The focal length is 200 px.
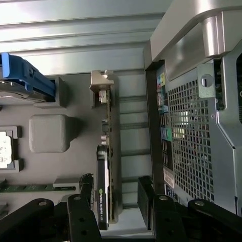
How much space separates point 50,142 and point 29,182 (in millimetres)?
172

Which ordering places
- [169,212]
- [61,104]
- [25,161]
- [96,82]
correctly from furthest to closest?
[25,161] → [61,104] → [96,82] → [169,212]

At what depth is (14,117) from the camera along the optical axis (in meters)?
0.273

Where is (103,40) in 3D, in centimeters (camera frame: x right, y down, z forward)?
(-2.6, -11.8, 28.9)

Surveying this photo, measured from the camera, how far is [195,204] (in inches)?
4.05

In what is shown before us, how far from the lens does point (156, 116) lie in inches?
11.02

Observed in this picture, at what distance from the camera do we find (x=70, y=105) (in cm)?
28.2

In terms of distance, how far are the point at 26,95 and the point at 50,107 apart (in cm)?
7.2

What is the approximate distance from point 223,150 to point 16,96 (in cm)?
17.6

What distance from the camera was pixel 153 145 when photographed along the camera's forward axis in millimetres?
282

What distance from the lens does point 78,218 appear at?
0.271 ft

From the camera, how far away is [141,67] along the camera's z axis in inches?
11.57

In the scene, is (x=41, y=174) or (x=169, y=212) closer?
(x=169, y=212)

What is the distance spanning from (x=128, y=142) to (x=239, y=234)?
0.218 metres

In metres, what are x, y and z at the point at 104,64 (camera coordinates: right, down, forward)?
(-0.023, -0.082, 0.289)

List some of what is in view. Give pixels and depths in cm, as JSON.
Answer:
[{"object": "gpu", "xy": [107, 171], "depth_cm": 21.2}]

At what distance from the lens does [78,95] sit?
28.3 centimetres
